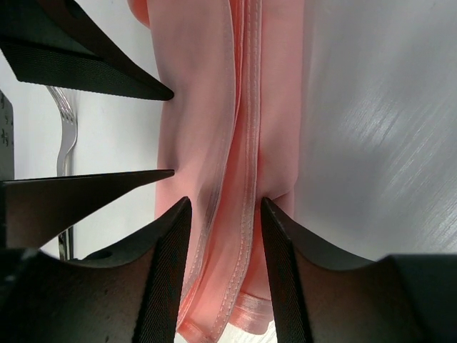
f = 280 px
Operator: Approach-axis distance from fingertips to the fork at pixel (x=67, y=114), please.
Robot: ~114 mm
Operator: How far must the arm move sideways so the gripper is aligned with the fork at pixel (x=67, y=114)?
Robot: Left: 142 mm
